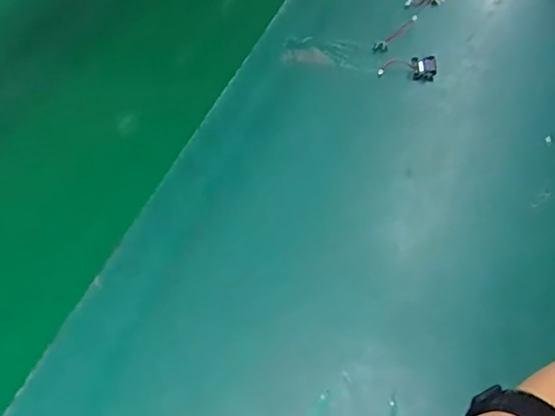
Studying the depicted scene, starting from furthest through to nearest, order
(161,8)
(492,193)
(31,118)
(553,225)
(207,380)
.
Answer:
(161,8) > (31,118) > (492,193) > (553,225) > (207,380)

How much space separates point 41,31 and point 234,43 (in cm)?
24.2

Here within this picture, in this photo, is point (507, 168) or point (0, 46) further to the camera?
point (0, 46)

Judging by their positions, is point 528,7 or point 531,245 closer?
point 531,245

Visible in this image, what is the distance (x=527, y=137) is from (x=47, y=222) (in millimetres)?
486

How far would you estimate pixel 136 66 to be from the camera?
24.33 inches

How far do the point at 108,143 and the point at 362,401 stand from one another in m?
0.358

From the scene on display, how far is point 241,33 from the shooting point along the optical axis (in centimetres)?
65.2

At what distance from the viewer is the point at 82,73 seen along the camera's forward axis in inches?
24.35

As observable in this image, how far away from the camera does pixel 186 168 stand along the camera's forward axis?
52.3 cm

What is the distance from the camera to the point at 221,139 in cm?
54.7

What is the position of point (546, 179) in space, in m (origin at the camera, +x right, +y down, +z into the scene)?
(0.232, -0.025, 0.494)

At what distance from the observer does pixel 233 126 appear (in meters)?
0.560

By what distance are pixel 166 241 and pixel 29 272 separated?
201mm

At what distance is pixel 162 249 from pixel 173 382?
0.111 metres

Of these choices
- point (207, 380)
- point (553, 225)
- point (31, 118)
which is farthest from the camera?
point (31, 118)

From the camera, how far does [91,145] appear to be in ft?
1.912

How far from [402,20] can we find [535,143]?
0.659 ft

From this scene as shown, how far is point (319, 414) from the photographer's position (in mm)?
383

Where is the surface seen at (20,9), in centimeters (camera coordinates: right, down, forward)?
(-32.5, -25.1, 72.7)

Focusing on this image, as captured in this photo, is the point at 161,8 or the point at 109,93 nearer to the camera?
the point at 109,93

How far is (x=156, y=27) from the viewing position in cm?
65.3

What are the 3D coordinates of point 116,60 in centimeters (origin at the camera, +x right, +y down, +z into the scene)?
(-17.6, -16.1, 62.6)
